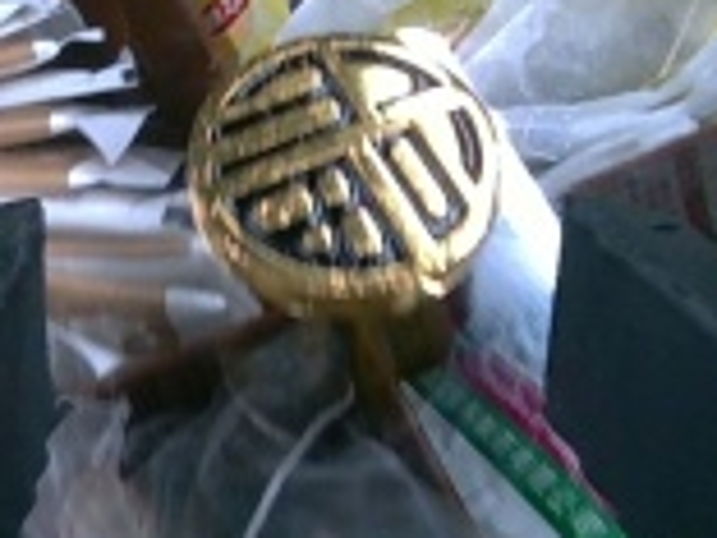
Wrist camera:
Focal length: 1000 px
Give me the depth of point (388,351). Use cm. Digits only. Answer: 13.2
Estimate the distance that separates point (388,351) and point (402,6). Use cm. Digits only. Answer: 5.7
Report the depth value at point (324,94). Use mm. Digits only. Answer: 110
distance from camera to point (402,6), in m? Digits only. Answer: 0.156
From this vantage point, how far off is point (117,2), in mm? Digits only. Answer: 176
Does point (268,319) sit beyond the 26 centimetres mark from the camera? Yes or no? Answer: no
